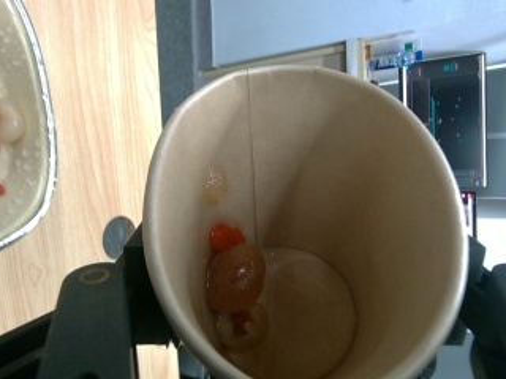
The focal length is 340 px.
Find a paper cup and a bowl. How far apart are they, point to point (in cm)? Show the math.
Paper cup: pixel (298, 158), depth: about 12.1 cm
Bowl: pixel (8, 75), depth: about 17.6 cm
Difference across the image: about 15.1 cm
Depth difference = 17.6 - 12.1 = 5.5 cm
Total distance = sqrt(difference across the image^2 + depth difference^2) = sqrt(15.1^2 + 5.5^2) = 16.1 cm
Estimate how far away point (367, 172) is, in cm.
10.3
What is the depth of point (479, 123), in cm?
155.0
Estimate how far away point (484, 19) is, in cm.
121.2
